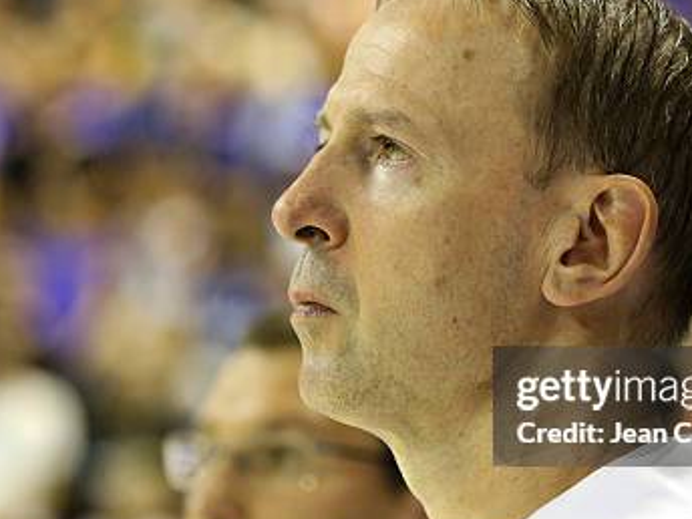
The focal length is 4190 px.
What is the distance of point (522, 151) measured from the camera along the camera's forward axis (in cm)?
237

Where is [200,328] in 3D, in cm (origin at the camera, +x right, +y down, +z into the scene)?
(-37, 17, 1053)

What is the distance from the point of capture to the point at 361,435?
141 inches

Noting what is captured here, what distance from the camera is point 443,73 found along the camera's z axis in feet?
7.80

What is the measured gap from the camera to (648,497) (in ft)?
7.54

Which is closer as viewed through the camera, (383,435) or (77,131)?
(383,435)

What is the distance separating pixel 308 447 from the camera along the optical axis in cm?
361

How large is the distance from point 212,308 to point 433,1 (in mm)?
8179

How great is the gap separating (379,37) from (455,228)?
0.15 metres

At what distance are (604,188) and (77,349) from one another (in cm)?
820

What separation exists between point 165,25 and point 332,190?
33.5 ft

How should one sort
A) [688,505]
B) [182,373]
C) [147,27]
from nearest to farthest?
1. [688,505]
2. [182,373]
3. [147,27]

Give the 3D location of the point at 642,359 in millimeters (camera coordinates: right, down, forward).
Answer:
(169, 57, 2391)

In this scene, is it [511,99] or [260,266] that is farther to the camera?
[260,266]

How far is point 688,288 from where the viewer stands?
2.47m

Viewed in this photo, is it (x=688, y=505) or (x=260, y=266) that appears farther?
(x=260, y=266)

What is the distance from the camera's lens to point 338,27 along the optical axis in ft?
37.5

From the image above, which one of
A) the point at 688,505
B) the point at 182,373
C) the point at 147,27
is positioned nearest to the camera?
the point at 688,505

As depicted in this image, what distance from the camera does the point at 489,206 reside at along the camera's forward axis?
7.78ft

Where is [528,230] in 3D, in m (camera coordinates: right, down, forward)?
(0.10, -0.02, 2.38)

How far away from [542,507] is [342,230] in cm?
19

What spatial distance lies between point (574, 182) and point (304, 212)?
154mm

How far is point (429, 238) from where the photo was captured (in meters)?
2.36
